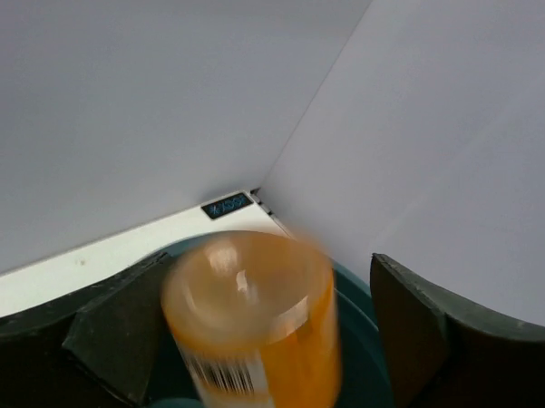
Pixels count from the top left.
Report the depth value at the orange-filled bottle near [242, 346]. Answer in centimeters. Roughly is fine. 11 cm
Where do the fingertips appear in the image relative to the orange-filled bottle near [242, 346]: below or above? above
